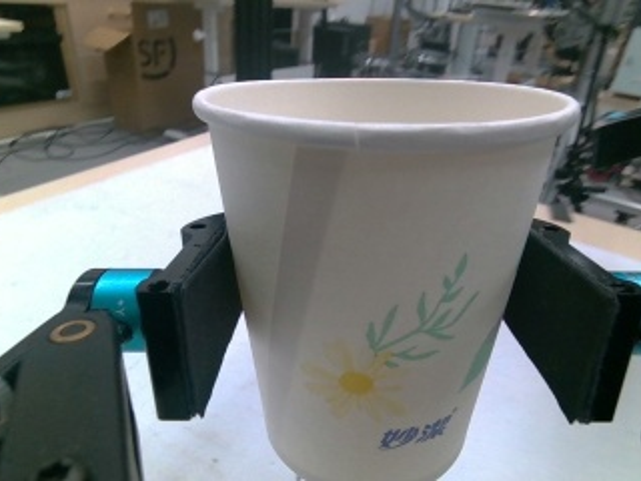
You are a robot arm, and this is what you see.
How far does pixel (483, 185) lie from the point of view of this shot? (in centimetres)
6.4 cm
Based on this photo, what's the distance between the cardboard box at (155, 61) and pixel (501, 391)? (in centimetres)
242.4 cm
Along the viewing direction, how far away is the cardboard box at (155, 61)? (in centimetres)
222.6 cm
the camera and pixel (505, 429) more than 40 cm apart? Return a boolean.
false
